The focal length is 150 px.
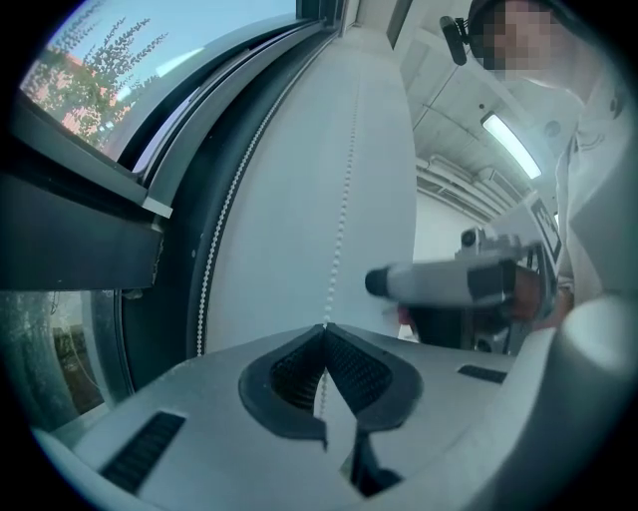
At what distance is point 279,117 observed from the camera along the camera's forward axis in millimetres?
183

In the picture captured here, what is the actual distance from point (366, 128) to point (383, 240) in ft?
0.597

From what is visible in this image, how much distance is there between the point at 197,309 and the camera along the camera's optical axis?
0.414ft

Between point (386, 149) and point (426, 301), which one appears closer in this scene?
point (426, 301)

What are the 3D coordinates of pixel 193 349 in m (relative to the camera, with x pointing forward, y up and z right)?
(0.126, -0.111, -0.146)

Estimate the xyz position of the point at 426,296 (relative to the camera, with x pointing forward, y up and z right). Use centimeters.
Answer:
(7.3, -2.4, 6.0)

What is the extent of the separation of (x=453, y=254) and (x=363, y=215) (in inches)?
95.91

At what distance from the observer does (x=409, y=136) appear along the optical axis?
7.52 inches

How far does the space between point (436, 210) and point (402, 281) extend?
2.474m

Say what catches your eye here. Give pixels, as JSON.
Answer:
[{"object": "cord", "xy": [339, 241]}, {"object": "white bead chain", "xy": [346, 191]}]

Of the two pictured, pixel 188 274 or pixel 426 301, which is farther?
pixel 188 274

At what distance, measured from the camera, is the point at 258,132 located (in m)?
0.163

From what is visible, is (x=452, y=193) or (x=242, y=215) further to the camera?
(x=452, y=193)

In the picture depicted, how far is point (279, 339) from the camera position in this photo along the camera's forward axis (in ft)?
0.279

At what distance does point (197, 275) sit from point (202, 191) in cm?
8.7

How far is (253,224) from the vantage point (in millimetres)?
161

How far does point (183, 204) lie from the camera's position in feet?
0.398

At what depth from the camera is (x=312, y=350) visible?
87 mm
